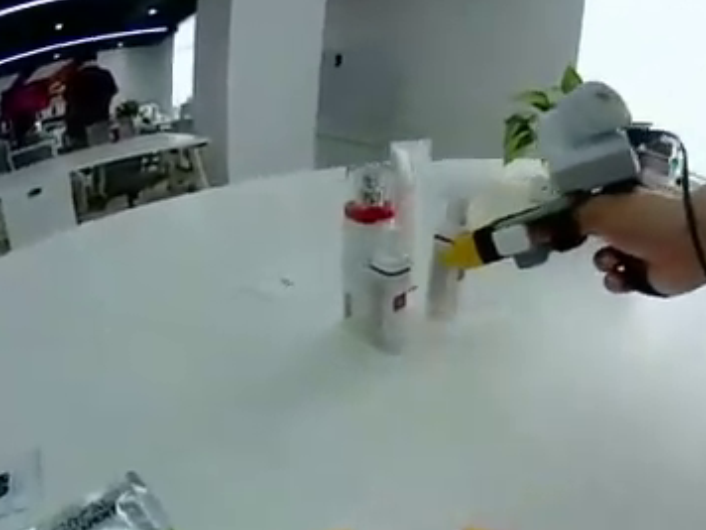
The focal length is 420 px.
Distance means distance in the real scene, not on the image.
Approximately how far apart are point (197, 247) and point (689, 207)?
62.5 cm

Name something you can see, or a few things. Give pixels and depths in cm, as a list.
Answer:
- white table [201, 378]: 34.7 cm
- tube [413, 175]: 38.5 cm
- red-collared bottle [375, 263]: 36.2 cm

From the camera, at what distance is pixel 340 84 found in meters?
3.484

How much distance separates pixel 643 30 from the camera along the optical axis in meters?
1.698

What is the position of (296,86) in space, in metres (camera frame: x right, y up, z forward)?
(-0.406, 1.241, 2.697)

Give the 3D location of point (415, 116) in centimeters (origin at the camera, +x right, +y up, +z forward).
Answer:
(44.0, 113.8, 301.3)

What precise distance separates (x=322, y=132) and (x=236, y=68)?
4.800 feet

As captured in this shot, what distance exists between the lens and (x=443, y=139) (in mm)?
2892

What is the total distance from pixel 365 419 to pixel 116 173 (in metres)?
3.231

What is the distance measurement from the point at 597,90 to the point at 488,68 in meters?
2.666

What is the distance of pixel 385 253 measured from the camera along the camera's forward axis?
358 millimetres

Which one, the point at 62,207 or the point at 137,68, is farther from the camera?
the point at 137,68

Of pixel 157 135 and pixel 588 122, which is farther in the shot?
pixel 157 135

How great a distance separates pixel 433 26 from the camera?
8.854ft

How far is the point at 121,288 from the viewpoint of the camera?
508mm

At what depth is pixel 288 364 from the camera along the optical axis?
1.207ft

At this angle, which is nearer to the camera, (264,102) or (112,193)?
(264,102)

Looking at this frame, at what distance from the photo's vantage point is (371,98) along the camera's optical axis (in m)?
3.277
